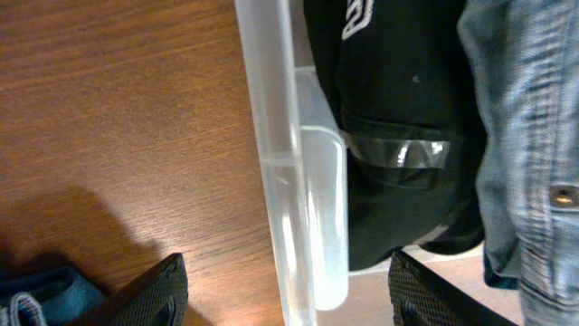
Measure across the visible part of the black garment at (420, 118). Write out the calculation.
Actual size ≈ 5.8 cm
Edges: (345, 132), (475, 109)
Apparent size = sqrt((475 - 345)^2 + (132 - 109)^2) = 132 px
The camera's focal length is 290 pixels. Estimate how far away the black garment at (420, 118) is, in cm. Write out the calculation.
Depth = focal length * actual size / apparent size = 290 * 5.8 / 132 = 12.7 cm
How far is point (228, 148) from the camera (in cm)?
20.7
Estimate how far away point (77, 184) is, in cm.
20.9
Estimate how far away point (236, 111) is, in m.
0.197
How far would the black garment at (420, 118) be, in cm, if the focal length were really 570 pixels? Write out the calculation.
Depth = focal length * actual size / apparent size = 570 * 5.8 / 132 = 25.0 cm
